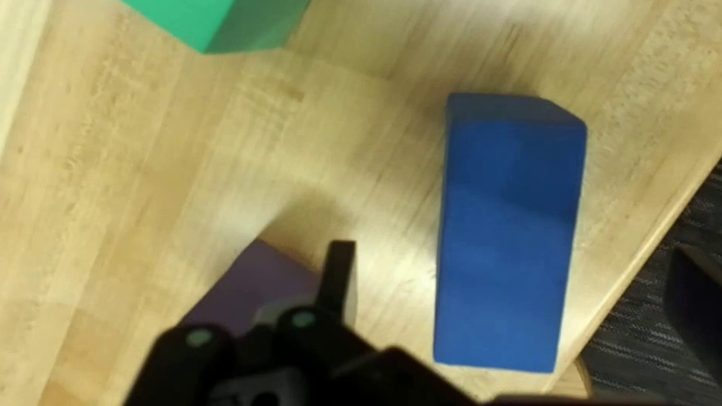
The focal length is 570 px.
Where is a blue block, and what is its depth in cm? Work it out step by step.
Position in the image: (508, 245)
Opposite edges: (440, 228), (573, 237)
Size in the image = √((573 - 440)² + (237 - 228)²) = 133 px
Actual size ≈ 3.7 cm
Depth = focal length × actual size / size in the image = 570 × 3.7 / 133 = 15.9 cm
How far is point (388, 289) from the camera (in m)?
0.249
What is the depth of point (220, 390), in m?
0.099
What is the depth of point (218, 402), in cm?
9.9
